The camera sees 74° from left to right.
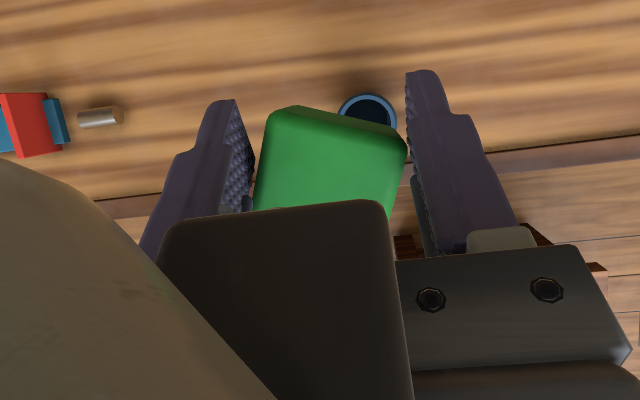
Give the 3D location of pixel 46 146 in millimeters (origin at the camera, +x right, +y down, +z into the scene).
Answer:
(-362, -71, 560)

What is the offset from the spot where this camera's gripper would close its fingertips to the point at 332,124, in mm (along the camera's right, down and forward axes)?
(3, 4, -13)

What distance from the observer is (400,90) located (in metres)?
0.527

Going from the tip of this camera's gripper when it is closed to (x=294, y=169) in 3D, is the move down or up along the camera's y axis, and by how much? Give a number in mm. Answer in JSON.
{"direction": "down", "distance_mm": 19}

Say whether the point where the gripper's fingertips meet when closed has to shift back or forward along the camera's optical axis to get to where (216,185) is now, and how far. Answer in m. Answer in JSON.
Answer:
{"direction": "back", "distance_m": 0.039}

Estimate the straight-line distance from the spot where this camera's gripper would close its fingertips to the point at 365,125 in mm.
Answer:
16

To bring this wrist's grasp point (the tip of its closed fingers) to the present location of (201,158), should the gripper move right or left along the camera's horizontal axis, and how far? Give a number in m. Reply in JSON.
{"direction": "left", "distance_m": 0.036}

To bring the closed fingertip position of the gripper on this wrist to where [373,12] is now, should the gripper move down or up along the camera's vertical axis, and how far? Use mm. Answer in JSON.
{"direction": "up", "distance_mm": 195}

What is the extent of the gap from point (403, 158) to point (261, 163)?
4.9cm

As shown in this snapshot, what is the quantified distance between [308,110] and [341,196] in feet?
0.136

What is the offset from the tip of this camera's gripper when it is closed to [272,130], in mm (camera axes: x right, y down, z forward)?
(-18, 6, -13)

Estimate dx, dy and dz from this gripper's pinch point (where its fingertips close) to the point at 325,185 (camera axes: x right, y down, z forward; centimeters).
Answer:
(0.0, 2.5, -1.0)

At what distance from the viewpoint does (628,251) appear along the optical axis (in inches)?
52.15

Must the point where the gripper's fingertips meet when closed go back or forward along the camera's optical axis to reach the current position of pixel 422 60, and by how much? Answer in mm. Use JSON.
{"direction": "forward", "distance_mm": 360}

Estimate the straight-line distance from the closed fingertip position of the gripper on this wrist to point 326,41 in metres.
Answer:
0.402

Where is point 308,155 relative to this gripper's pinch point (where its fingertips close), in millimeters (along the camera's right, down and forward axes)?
(-5, 15, -13)

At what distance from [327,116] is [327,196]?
3.3 centimetres

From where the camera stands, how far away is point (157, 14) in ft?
1.749

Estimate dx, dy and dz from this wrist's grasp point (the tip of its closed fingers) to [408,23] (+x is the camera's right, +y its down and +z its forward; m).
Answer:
(0.105, -0.182, 0.352)

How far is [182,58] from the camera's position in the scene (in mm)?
544
